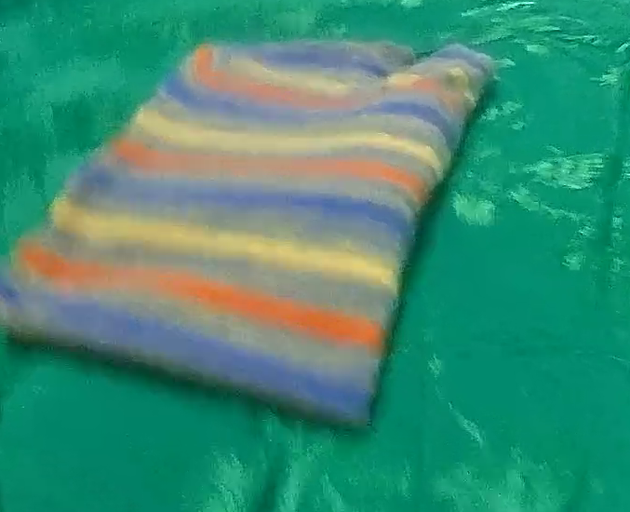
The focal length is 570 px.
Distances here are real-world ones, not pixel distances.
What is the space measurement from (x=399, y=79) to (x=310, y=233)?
16.1 cm

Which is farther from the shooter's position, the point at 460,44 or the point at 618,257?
the point at 460,44

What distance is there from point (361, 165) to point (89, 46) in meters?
0.395

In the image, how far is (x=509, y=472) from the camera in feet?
0.639

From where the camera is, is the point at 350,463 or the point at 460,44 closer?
the point at 350,463

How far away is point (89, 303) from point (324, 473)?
14.7 centimetres

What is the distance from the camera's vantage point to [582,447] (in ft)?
0.645

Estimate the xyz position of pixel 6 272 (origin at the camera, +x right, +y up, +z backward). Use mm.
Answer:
(-168, -1, -281)

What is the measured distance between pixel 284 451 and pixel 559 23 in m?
0.470

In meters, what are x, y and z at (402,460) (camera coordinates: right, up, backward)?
(0.032, -0.077, -0.205)

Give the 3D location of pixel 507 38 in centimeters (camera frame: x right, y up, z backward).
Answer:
(15.5, 19.4, -45.3)

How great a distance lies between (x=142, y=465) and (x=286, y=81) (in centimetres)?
29.0

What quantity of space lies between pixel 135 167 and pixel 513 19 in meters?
0.364

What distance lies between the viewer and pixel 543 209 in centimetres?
29.2

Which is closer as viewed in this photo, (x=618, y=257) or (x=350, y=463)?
(x=350, y=463)

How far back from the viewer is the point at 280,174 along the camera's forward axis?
1.081 feet

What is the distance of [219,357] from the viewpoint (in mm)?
242

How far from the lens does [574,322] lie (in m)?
0.238

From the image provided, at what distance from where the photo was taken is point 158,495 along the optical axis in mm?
206

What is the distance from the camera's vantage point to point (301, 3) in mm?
553

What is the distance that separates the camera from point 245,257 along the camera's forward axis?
0.937 feet

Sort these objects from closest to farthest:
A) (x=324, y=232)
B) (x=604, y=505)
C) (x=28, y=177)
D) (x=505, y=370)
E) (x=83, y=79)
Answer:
(x=604, y=505)
(x=505, y=370)
(x=324, y=232)
(x=28, y=177)
(x=83, y=79)

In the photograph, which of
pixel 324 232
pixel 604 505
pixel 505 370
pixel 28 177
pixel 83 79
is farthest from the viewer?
pixel 83 79
